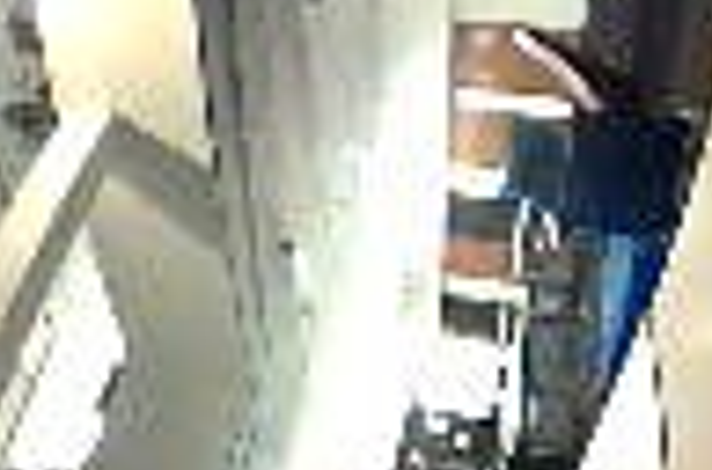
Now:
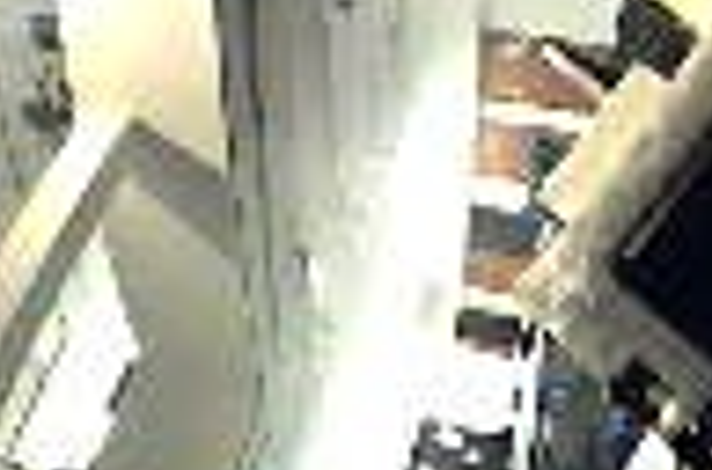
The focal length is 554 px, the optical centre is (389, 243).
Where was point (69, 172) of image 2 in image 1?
[53, 173]
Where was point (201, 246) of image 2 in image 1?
[187, 242]
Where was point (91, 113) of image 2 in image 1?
[73, 114]
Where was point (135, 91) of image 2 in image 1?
[116, 90]
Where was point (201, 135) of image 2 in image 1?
[183, 132]
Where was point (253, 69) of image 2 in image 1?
[231, 65]
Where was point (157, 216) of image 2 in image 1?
[143, 214]
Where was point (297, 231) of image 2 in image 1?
[280, 224]
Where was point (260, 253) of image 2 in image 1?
[245, 247]
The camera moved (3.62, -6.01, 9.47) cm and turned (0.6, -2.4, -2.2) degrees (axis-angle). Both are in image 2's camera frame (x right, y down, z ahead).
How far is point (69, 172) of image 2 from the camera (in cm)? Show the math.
In image 1: (53, 173)
Lens distortion: too large to triangulate
Depth ≈ 360.9 cm
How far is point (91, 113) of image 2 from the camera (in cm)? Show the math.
In image 1: (73, 114)
Lens distortion: too large to triangulate
Depth ≈ 399.2 cm
